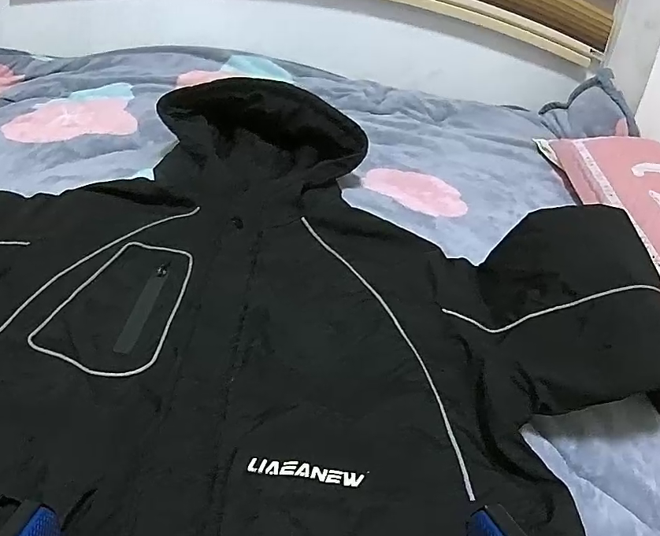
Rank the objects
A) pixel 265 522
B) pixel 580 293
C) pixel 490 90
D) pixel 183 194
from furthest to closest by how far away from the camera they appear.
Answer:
1. pixel 490 90
2. pixel 183 194
3. pixel 580 293
4. pixel 265 522

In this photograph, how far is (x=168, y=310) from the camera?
374mm

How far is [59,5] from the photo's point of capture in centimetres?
87.1

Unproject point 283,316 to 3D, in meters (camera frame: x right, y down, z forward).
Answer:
(-0.038, 0.039, 0.398)

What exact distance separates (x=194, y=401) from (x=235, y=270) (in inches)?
6.16

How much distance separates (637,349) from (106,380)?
1.336 ft

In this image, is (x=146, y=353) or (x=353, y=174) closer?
(x=146, y=353)

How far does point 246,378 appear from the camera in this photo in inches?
13.11

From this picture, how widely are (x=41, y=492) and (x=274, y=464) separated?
0.142 meters

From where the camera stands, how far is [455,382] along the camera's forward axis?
1.196 ft

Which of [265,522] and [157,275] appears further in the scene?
[157,275]

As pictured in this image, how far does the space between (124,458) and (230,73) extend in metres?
0.856

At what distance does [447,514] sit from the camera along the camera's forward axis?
26.5 cm

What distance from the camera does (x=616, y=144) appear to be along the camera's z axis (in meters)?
0.828

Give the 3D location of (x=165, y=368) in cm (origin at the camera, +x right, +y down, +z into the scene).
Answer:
(-11.6, 6.9, 32.3)

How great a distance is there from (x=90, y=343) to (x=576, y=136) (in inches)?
40.26

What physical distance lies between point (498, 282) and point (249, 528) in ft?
1.124

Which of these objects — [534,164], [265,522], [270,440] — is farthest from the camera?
[534,164]

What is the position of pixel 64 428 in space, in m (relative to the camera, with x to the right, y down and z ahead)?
(-0.165, 0.096, 0.260)

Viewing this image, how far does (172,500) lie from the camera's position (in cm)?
23.8

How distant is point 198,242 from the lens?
0.458 metres

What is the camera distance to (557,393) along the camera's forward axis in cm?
33.8
